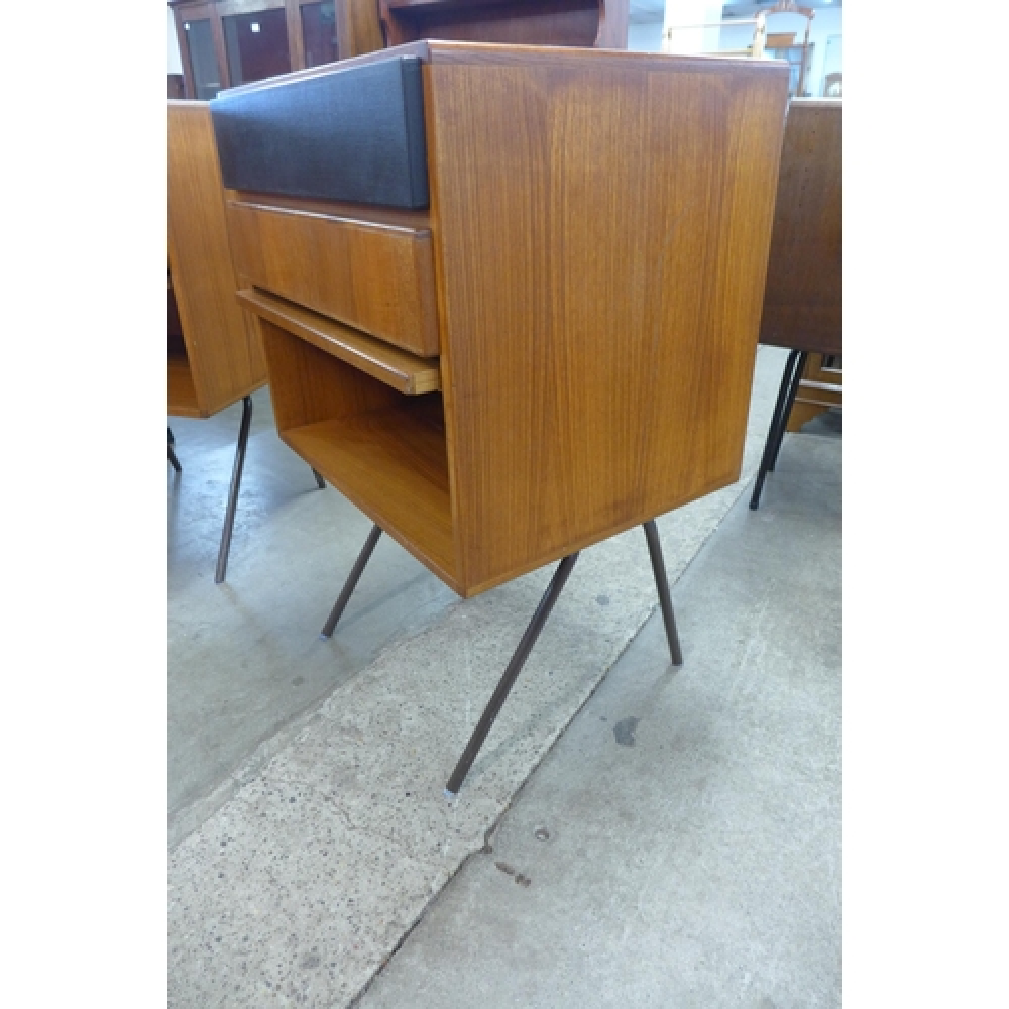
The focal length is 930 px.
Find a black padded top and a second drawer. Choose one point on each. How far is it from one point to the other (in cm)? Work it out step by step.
Black padded top: at (329, 136), depth ≈ 92.6 cm
Second drawer: at (342, 269), depth ≈ 99.1 cm
Offset across the image ≈ 11.7 cm
Depth offset = 99.1 − 92.6 = 6.5 cm
Total distance = √(offset across the image² + depth offset²) = √(11.7² + 6.5²) = 13.4 cm
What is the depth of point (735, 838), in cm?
123.1
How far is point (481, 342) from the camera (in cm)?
90.0
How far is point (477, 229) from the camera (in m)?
0.85
